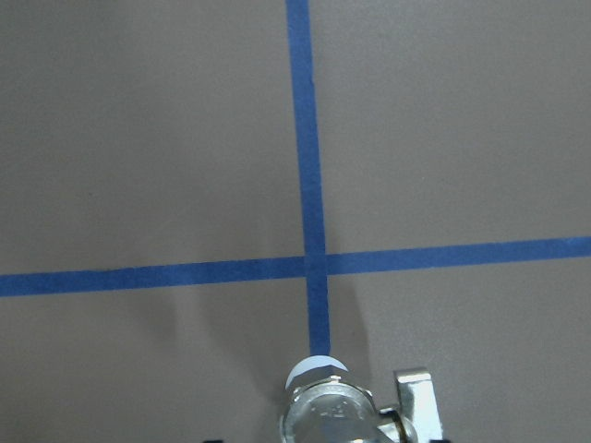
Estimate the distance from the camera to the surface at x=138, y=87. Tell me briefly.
That's 213 mm.
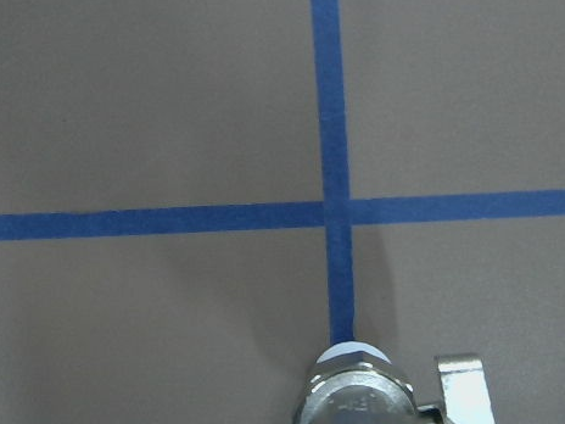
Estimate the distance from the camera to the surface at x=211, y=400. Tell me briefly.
That's 257 mm.
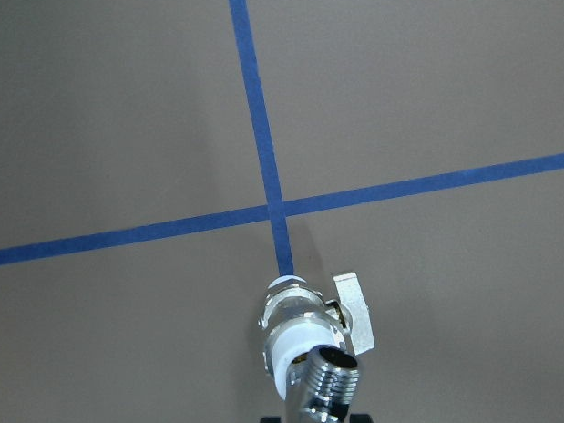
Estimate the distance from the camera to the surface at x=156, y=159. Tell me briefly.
That's 266 mm.
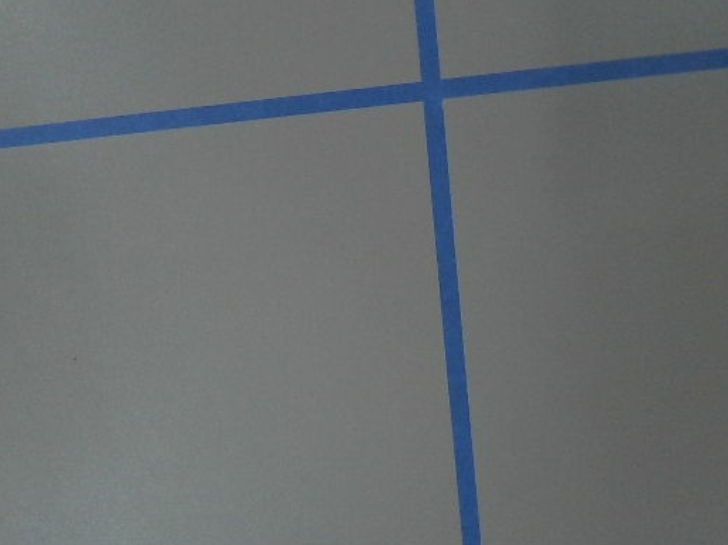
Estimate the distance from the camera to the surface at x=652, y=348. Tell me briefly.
That's 345 mm.
